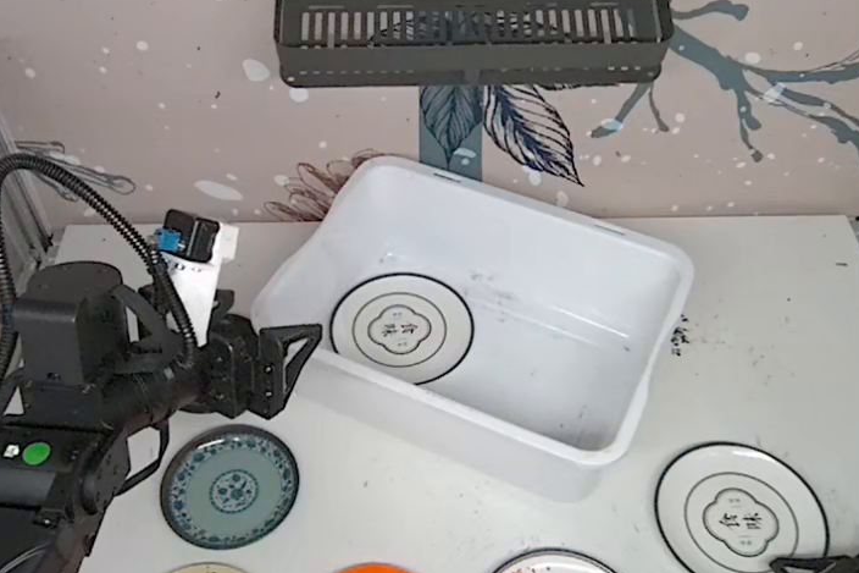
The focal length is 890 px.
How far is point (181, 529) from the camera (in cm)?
94.5
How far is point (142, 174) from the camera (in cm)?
121.4
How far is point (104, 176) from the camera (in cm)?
121.2
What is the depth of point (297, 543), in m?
0.939
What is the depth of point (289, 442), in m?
1.013
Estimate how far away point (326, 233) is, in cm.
104.7
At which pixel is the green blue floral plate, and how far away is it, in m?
(228, 486), 0.985 m
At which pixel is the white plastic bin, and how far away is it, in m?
(527, 342), 1.116 m
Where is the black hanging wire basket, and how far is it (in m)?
(589, 18), 0.956 m
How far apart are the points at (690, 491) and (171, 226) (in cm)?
64.0
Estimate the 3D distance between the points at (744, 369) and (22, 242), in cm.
99.0
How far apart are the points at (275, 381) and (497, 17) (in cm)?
62.5
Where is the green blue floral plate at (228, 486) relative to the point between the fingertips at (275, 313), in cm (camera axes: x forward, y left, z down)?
24.6, 9.0, 19.4
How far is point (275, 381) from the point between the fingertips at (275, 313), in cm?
10.4
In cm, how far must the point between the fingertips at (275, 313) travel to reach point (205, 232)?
13.4
